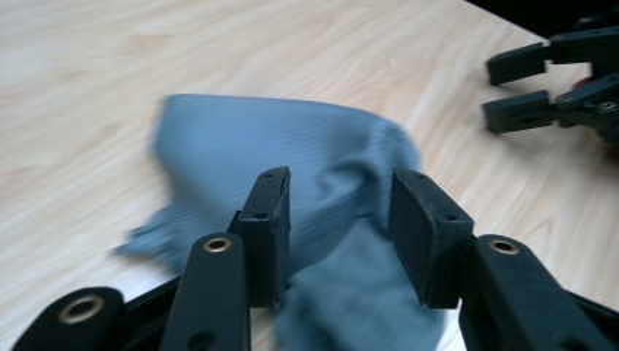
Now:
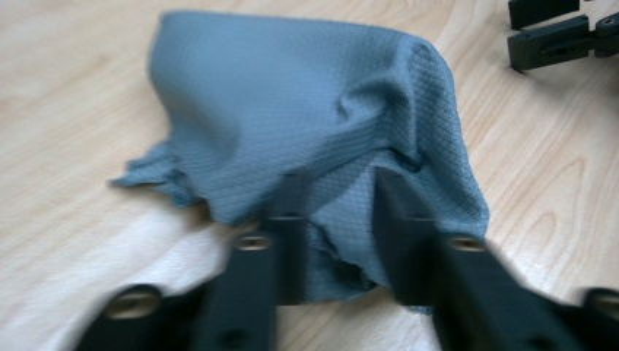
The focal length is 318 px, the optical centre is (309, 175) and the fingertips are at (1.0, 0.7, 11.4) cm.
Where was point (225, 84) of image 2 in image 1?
[219, 163]
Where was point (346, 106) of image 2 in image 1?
[327, 181]
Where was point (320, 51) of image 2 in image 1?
[303, 130]
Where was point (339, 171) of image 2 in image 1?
[322, 240]
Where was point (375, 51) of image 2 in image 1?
[352, 133]
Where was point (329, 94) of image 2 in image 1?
[311, 169]
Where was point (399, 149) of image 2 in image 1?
[375, 219]
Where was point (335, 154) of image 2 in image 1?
[315, 229]
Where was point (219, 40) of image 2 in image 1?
[215, 120]
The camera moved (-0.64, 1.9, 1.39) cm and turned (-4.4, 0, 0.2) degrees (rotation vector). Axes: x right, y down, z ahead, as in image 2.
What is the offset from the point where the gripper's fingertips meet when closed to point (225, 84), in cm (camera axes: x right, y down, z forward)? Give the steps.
In image 1: (219, 163)
Lens distortion: small
Without the rotation = (219, 163) rotated by (4.4, 0, -0.2) degrees = (218, 139)
Shift in y = 139 − 84 = 55 px
Pixels from centre = 139 − 175 = -36 px
Depth = (focal length × move down − pixels from centre × move ahead) / shift = (318 × 1.9 − (-36) × 1.39) / 55 = (604.2 − (-50.04)) / 55 = 654.24 / 55 = 11.9 cm
Right of the camera = (x − centre x) × depth / focal length = (225 − 309) × 11.9 / 318 = -3.1 cm
Down from the camera = (y − centre y) × depth / focal length = (84 − 175) × 11.9 / 318 = -3.4 cm
From the fingertips = (right, down, depth) − fingertips = (-3.1, -3.4, 11.9) − (1.0, 0.7, 11.4) = (-4.1, -4.1, 0.5) cm
Between the fingers? no
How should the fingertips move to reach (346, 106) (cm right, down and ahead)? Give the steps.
In image 1: (327, 181)
Lens distortion: small
Without the rotation = (327, 181) rotated by (4.4, 0, -0.2) degrees = (327, 156)
Shift in y = 156 − 106 = 50 px
Pixels from centre = 156 − 175 = -19 px
Depth = (focal length × move down − pixels from centre × move ahead) / shift = (318 × 1.9 − (-19) × 1.39) / 50 = (604.2 − (-26.41)) / 50 = 630.61 / 50 = 12.6 cm
Right of the camera = (x − centre x) × depth / focal length = (346 − 309) × 12.6 / 318 = 1.5 cm
Down from the camera = (y − centre y) × depth / focal length = (106 − 175) × 12.6 / 318 = -2.7 cm
From the fingertips = (right, down, depth) − fingertips = (1.5, -2.7, 12.6) − (1.0, 0.7, 11.4) = (0.5, -3.4, 1.2) cm
Between the fingers? no
